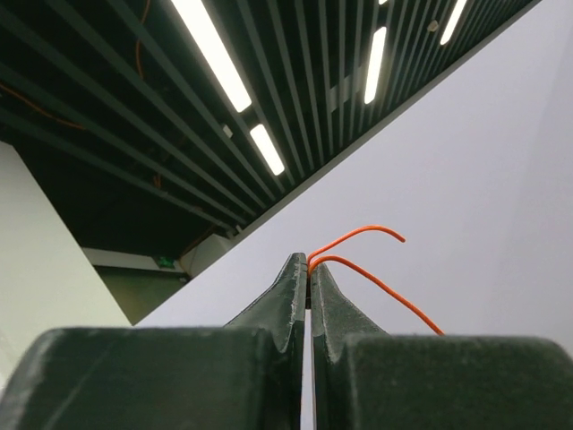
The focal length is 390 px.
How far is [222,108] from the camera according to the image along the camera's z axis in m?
2.512

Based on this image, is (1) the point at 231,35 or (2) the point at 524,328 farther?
(1) the point at 231,35

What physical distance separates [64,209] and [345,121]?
2.621m

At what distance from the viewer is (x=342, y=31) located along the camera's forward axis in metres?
2.583

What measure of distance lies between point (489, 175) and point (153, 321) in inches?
27.09

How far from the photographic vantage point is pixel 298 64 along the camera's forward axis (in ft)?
8.533

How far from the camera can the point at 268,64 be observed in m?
2.352

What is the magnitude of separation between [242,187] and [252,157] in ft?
1.299

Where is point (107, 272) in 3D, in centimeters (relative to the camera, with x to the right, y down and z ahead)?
(-122.1, 39.7, 271.7)

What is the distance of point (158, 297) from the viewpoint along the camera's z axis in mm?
3072

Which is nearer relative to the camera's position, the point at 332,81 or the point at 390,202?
the point at 390,202

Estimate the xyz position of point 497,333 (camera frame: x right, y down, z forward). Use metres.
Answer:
(0.371, 0.209, 0.651)

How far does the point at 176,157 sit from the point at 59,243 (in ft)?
4.039

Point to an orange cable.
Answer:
(376, 279)

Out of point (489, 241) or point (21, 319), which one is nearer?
point (489, 241)

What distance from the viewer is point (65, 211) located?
7.722ft

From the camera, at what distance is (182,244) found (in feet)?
12.149

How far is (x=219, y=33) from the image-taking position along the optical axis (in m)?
1.899
